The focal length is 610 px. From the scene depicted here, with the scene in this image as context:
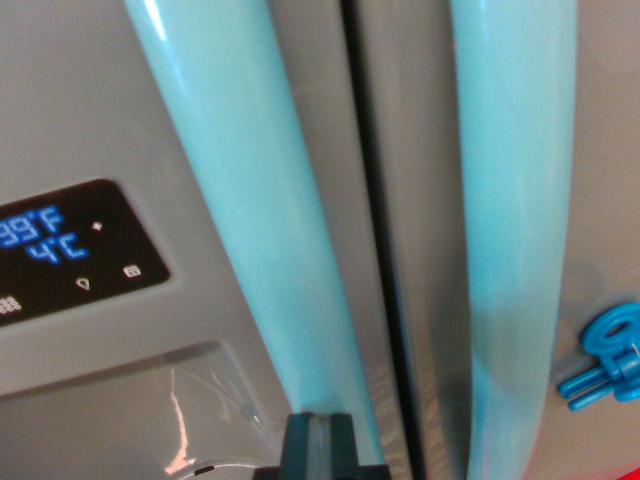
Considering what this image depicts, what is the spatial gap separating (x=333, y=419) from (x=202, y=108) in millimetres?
78

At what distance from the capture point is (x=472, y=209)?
13.3 cm

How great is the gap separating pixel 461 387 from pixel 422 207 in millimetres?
74

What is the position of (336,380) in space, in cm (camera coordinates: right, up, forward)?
(0.3, -3.3, 14.9)

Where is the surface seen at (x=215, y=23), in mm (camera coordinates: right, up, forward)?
(-18, 38, 104)

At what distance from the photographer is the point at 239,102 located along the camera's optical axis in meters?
0.110

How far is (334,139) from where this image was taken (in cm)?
13.1

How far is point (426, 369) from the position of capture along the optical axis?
18.1 centimetres

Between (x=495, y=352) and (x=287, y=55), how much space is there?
8.6 cm

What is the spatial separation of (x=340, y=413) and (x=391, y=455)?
6.8 cm

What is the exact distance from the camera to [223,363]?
18.2 cm

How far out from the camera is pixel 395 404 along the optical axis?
19.0cm

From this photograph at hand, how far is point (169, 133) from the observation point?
0.125 meters

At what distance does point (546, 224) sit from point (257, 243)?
0.198 ft

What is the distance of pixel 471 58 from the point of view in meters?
0.114

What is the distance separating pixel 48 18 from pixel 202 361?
106 millimetres

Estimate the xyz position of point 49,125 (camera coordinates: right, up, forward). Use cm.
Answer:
(-5.4, 2.4, 12.2)

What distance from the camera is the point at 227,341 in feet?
0.549
